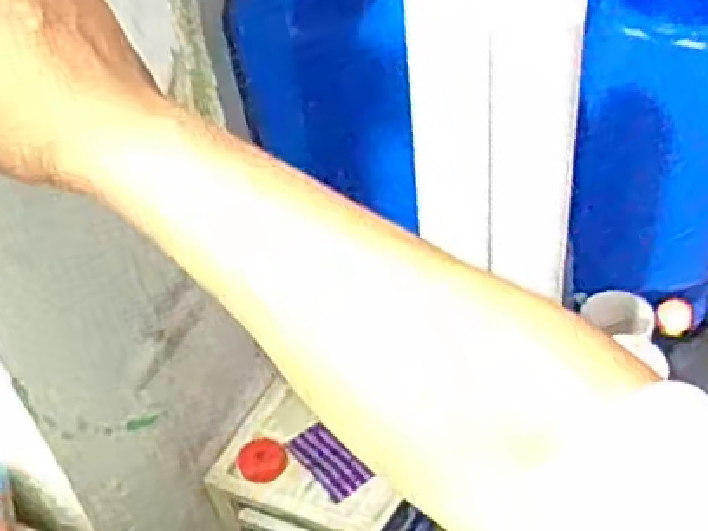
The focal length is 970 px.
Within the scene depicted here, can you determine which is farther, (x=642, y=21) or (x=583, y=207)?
(x=583, y=207)

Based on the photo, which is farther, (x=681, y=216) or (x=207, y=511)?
(x=681, y=216)

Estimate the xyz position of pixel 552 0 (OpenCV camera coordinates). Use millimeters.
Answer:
(134, -173, 663)

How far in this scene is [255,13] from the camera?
1.042 metres

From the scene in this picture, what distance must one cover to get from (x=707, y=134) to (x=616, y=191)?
0.101 meters

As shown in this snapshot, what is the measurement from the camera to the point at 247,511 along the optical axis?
852mm

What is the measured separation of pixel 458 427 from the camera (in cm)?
32.8

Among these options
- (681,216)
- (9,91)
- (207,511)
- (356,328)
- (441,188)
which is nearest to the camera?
(356,328)

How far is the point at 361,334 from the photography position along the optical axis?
0.347 metres

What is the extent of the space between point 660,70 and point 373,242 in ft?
2.039

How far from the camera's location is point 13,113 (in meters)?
0.401

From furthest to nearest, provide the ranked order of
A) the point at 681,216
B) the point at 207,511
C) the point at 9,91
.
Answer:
1. the point at 681,216
2. the point at 207,511
3. the point at 9,91

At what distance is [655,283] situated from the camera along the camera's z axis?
1.010 metres

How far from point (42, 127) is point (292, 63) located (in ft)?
2.190

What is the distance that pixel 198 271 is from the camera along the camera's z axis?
0.389m

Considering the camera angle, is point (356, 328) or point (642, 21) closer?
point (356, 328)

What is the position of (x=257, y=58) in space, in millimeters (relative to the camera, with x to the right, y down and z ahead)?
(-94, -208, 1061)

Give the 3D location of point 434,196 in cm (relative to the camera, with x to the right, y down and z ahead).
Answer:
(6.6, -5.3, 79.0)

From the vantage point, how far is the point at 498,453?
0.323 m

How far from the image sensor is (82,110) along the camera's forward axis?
15.73 inches

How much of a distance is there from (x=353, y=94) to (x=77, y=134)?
0.662 meters

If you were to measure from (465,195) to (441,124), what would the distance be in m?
0.062

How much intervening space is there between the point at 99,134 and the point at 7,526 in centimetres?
40.7
